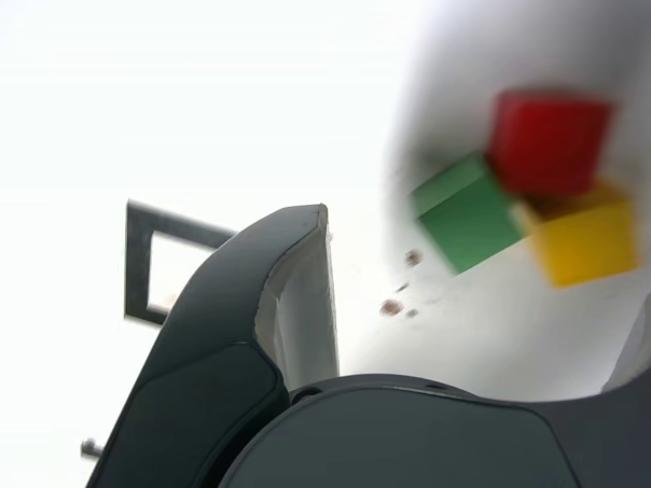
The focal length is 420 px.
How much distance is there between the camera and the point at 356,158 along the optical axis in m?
0.24

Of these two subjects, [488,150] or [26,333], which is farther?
[26,333]

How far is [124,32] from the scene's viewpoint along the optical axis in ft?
0.73

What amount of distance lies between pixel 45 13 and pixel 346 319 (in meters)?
0.25

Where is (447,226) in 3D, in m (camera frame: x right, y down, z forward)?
(0.061, -0.009, 0.209)

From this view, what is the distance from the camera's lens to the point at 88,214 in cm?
27.8

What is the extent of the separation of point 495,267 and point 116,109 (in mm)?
243

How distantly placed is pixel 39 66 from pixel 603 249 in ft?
1.05

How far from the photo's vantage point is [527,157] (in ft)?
0.64

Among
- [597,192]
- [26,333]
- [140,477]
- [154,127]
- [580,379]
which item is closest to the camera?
[140,477]

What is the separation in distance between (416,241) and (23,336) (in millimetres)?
323

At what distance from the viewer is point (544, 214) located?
0.683 feet

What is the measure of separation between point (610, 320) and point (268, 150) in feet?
0.77

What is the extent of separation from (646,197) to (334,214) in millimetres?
170

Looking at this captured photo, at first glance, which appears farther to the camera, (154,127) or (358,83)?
(154,127)

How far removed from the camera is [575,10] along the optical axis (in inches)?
7.58

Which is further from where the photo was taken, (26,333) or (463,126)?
(26,333)

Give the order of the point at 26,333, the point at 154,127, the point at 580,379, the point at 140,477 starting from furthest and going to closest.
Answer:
the point at 26,333, the point at 580,379, the point at 154,127, the point at 140,477

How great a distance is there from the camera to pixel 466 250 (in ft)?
0.69

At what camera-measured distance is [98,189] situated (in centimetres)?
26.8

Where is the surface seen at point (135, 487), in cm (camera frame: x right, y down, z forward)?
(-2.6, 3.3, 5.7)

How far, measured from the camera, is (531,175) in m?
0.20

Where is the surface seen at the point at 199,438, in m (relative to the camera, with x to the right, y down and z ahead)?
(-0.018, 0.028, 0.061)
